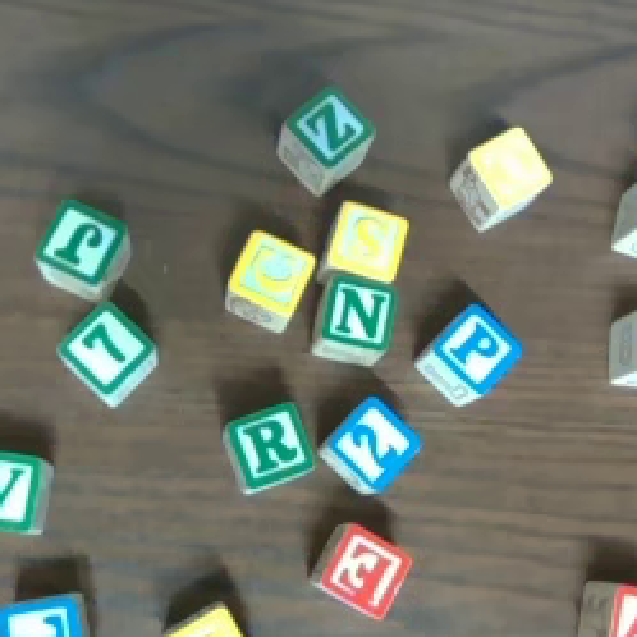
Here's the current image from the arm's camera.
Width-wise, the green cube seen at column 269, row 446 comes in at 3 centimetres.
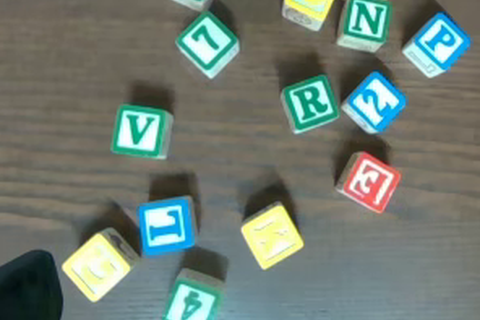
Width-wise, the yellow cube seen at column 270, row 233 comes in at 3 centimetres.
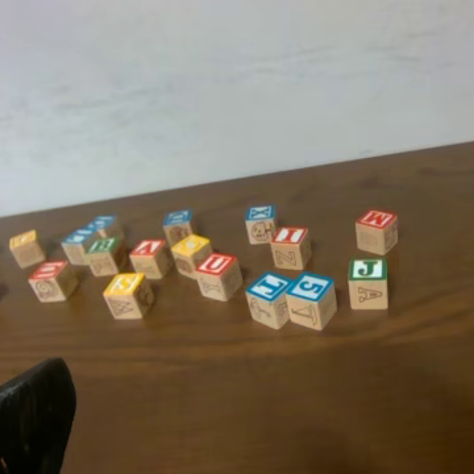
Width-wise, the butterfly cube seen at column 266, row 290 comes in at 3 centimetres.
